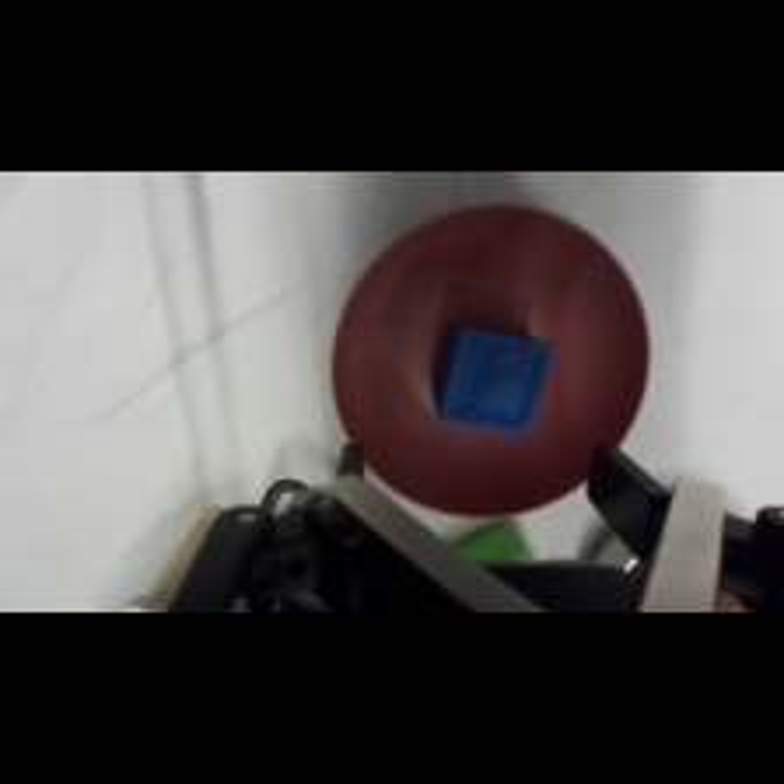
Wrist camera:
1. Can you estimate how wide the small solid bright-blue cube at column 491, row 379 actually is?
about 5.9 centimeters
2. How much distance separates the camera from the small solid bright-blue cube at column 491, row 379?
about 25.5 centimeters
